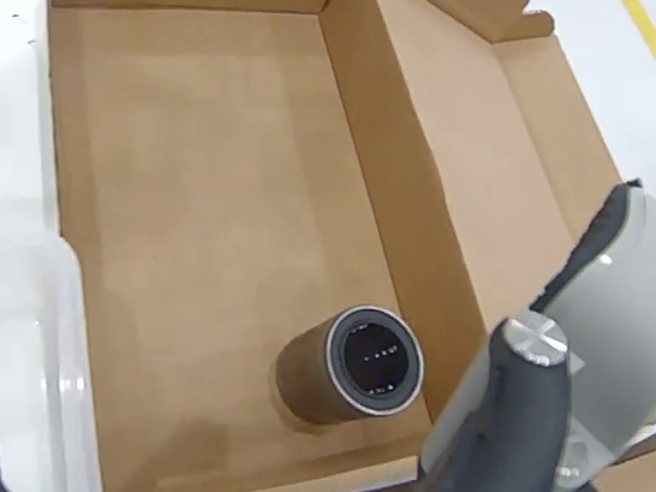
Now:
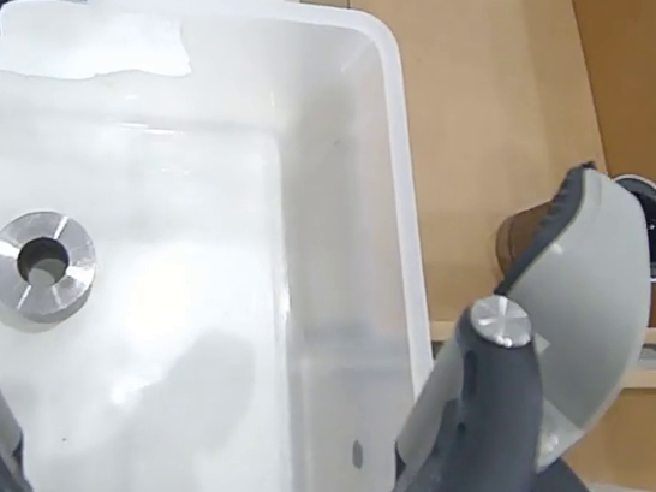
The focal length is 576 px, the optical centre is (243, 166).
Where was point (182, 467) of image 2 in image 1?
out of view
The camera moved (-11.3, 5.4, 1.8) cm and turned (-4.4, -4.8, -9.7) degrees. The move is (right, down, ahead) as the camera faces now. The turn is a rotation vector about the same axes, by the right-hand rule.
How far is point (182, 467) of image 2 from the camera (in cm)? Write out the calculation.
Same point in image 1: out of view, so can't triangulate
Depth by eye ≈ 24.5 cm
